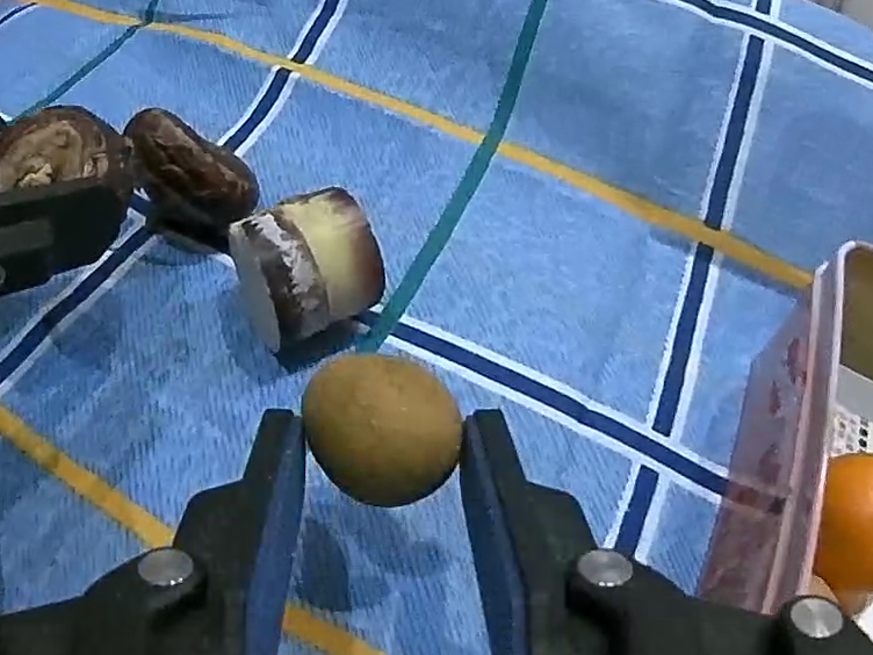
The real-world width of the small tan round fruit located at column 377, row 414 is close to 25 millimeters.
